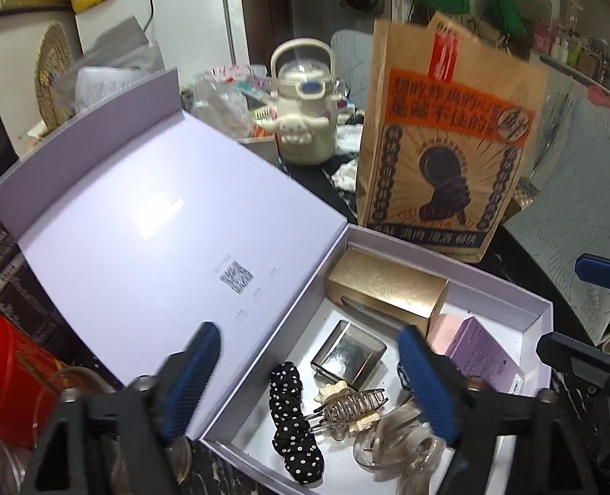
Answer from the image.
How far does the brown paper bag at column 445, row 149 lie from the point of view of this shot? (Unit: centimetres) 20.3
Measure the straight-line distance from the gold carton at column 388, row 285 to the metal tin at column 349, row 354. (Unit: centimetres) 6.4
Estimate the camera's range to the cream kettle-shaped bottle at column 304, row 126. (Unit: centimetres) 35.9
